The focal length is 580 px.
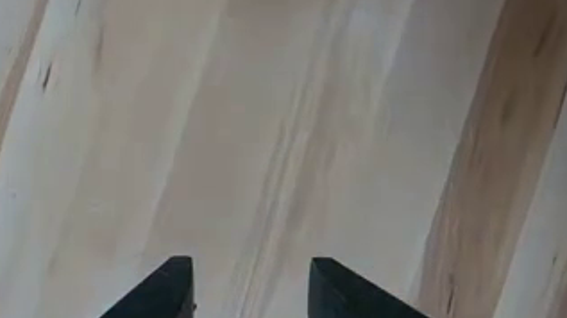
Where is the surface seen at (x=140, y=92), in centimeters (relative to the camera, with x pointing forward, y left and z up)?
(29.4, 7.4, 3.5)

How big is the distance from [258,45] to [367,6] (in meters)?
0.059

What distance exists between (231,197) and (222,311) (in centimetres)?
5.9

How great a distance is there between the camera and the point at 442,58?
310 mm

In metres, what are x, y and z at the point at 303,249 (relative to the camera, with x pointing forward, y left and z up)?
(0.299, -0.009, -0.046)

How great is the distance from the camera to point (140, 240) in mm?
291

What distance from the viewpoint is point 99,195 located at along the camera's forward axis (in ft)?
0.950

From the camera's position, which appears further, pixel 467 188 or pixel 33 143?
pixel 467 188

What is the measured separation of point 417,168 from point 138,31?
0.160 metres

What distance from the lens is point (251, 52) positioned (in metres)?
0.301

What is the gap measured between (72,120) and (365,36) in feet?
0.515

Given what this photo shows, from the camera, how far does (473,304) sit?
306mm

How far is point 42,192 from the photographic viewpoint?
0.940ft

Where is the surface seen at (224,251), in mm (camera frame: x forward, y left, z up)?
(295, 31, -47)

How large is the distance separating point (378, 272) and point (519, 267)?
0.072 meters

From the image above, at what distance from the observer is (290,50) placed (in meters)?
0.303

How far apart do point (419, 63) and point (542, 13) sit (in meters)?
0.068

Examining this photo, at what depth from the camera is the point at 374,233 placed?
0.993ft

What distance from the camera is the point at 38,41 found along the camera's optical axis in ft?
0.950

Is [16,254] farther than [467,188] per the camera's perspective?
No
